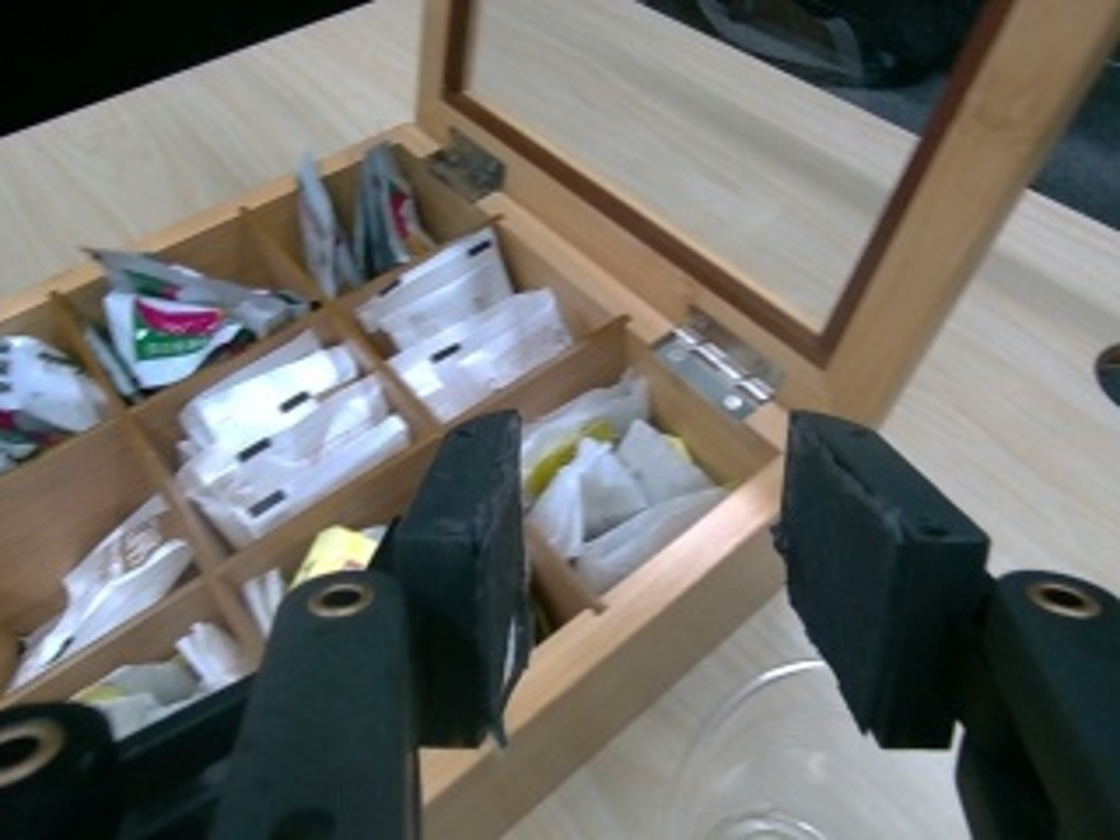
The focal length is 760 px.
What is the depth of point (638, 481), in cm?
23.8
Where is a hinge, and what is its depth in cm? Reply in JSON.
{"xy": [733, 376], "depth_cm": 22.8}
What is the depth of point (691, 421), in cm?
23.8
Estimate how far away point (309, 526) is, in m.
0.202
